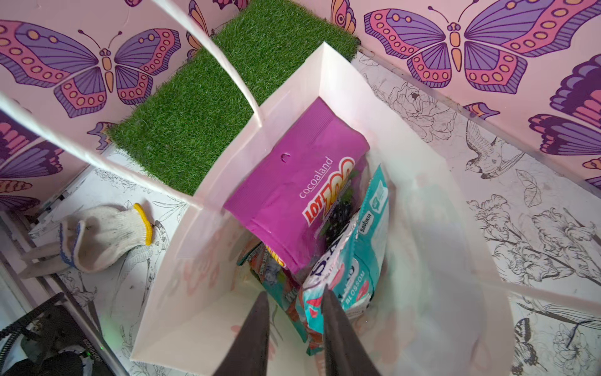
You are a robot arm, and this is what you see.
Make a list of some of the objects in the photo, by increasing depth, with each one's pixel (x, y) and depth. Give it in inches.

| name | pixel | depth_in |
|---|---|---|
| teal snack packet | [351, 268] | 6.1 |
| purple candy bag | [307, 187] | 6.6 |
| white work glove | [91, 240] | 14.7 |
| green artificial grass mat | [177, 135] | 16.9 |

